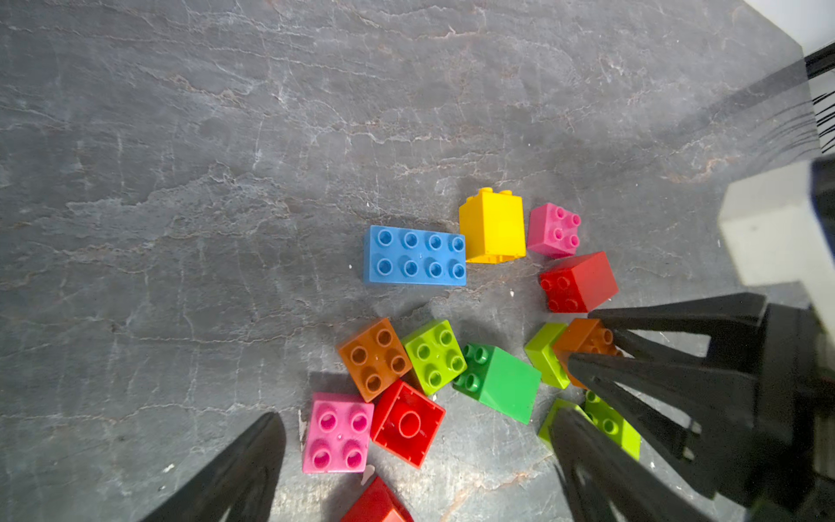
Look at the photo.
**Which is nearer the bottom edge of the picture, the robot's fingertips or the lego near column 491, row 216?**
the robot's fingertips

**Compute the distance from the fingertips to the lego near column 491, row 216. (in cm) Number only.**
13.1

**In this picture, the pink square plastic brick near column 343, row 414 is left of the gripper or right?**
left

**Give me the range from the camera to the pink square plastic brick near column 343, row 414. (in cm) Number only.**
15.2

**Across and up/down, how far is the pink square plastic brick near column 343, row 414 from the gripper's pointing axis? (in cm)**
left: 3.7, then down: 4.6

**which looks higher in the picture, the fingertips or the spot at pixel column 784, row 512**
the fingertips

